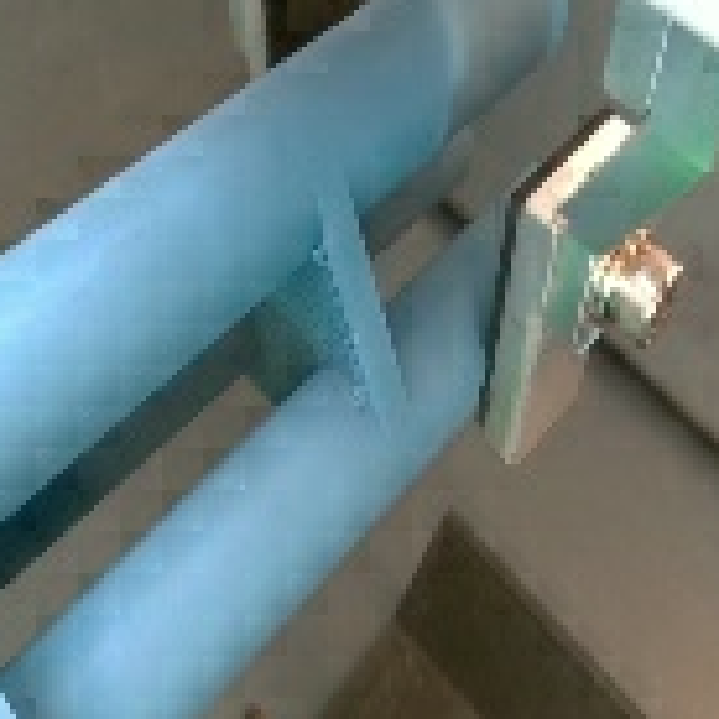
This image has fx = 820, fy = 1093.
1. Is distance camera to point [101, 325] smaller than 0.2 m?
Yes.
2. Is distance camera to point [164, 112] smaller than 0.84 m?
Yes.
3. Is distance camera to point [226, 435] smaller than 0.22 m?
No.
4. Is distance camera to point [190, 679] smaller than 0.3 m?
Yes.
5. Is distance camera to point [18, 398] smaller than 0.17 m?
Yes.
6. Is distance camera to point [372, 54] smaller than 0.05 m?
No.
